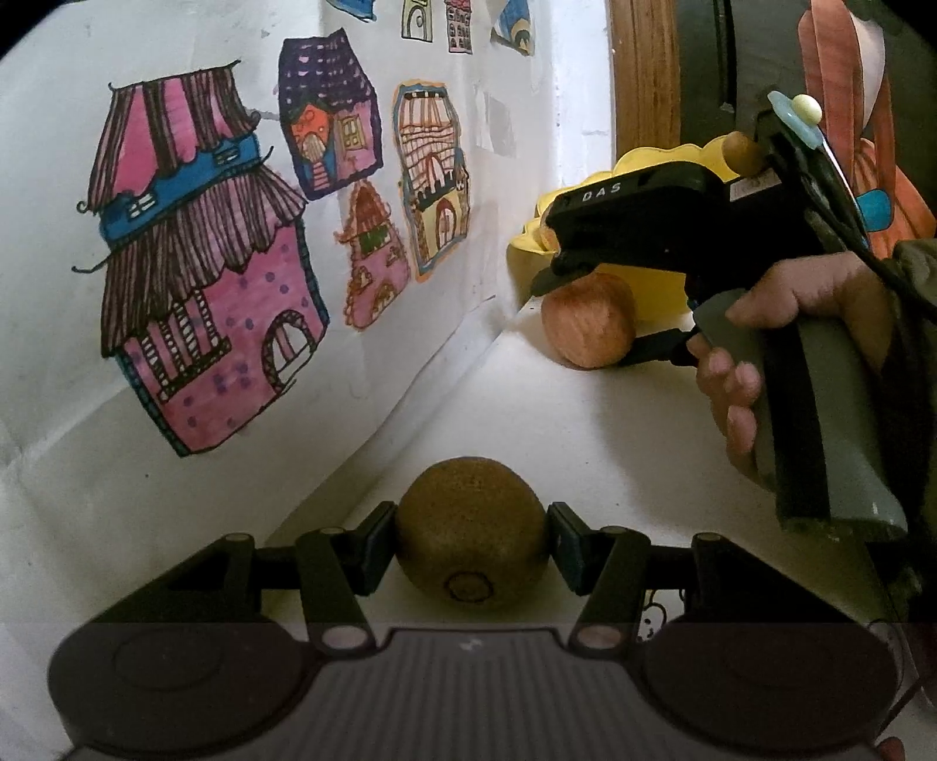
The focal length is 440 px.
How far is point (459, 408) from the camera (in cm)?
25.6
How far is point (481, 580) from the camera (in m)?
0.122
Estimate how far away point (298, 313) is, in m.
0.138
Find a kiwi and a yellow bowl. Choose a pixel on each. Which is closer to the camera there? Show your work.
Kiwi: at (469, 521), depth ≈ 12.1 cm
Yellow bowl: at (659, 291), depth ≈ 28.7 cm
Comparison: 12.1 < 28.7
Closer: kiwi
